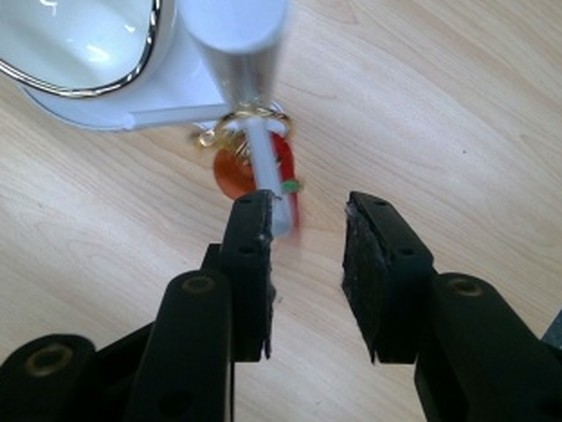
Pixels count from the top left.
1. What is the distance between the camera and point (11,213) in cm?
32 centimetres.
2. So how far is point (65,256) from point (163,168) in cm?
11 centimetres.
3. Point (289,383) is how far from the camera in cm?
35 centimetres.
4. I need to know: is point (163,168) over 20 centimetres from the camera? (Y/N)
Y.
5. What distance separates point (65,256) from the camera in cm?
33 centimetres.
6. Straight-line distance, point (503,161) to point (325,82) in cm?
17 centimetres.
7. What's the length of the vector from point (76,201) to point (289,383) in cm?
24 centimetres.
